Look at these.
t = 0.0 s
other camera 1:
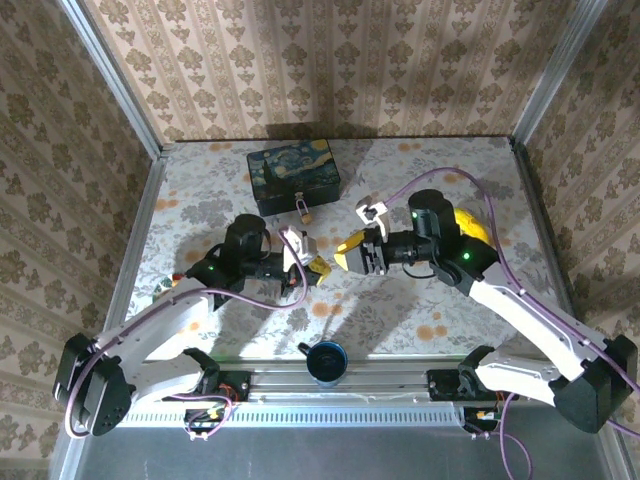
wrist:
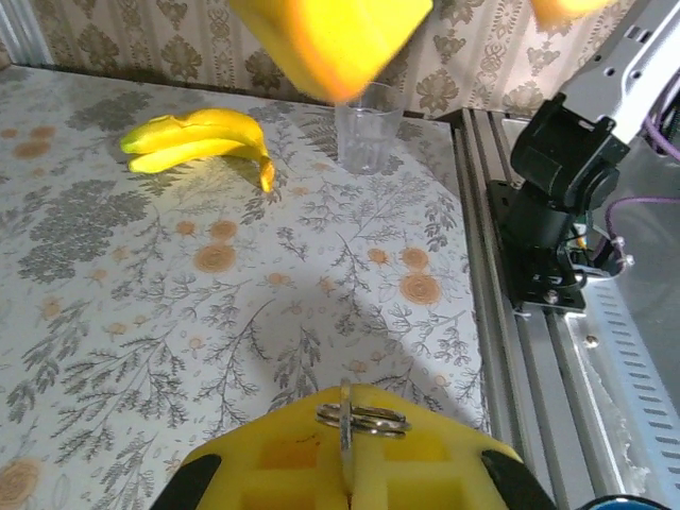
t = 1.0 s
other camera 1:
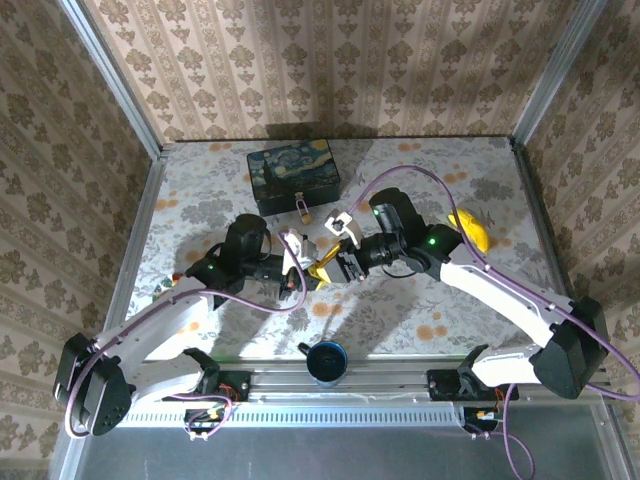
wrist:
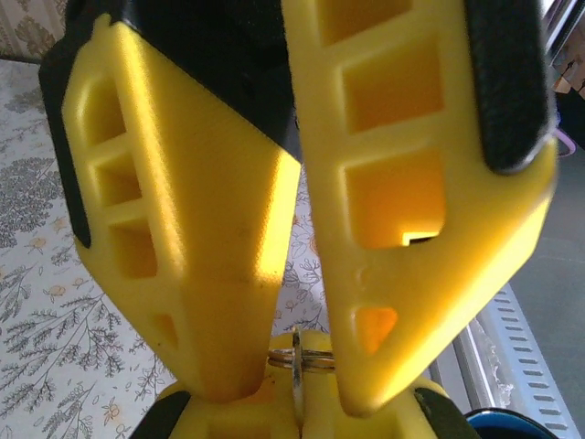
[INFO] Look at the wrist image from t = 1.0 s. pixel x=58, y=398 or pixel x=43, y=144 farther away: Pixel x=43, y=144.
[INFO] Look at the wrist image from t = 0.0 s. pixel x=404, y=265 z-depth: 42.2 cm.
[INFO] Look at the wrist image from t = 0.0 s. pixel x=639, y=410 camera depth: 33.0 cm.
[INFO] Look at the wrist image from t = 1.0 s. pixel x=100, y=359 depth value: 28.9 cm.
